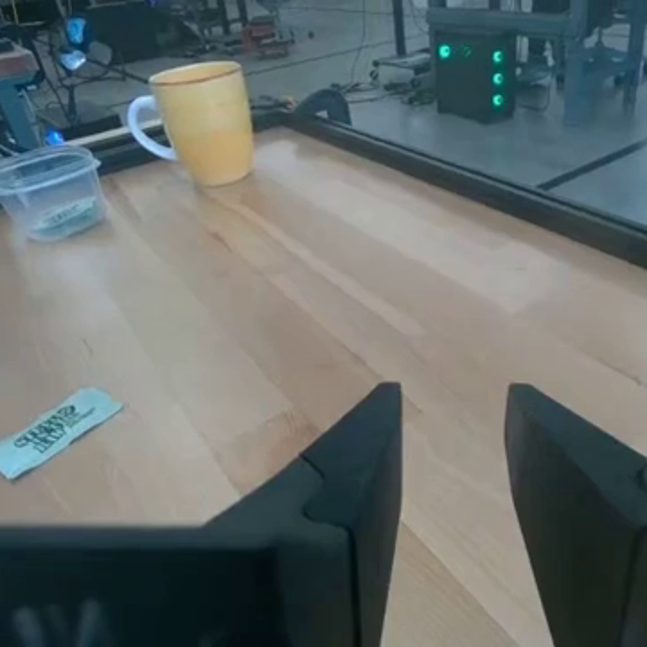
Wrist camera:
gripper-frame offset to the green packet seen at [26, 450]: 204 mm left, 111 mm down, 160 mm forward
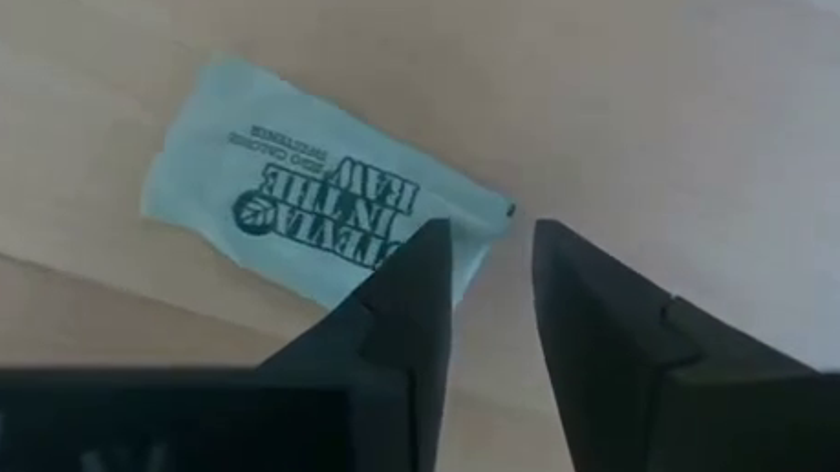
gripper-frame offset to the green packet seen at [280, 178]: 40 mm left, 13 mm up, 8 mm forward
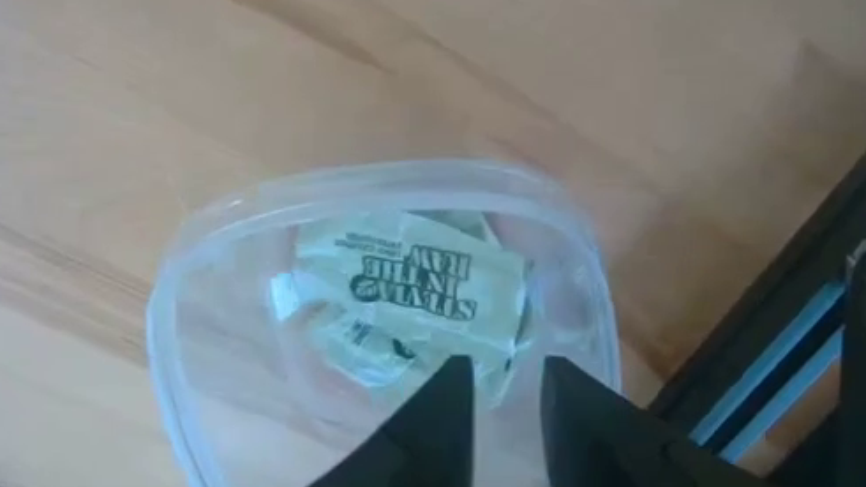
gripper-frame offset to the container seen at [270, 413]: 72 mm left, 49 mm down, 59 mm forward
